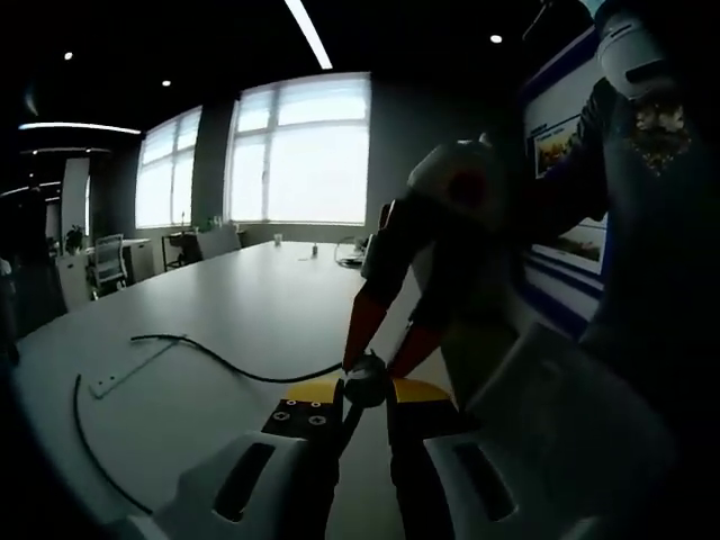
### Would you say the gland at pixel (367,383) or the spot at (510,438) is farther from the camera?
the spot at (510,438)

### Estimate the true distance between the gland at pixel (367,383) and the table at pixel (242,326). Roughly is fine.
50 centimeters

### depth from camera for the spot at (521,420)
Roughly is fine.
20 centimeters

### What is the direct line distance between the spot at (273,158) and the spot at (468,134)? Roughly is fine.
218 centimeters

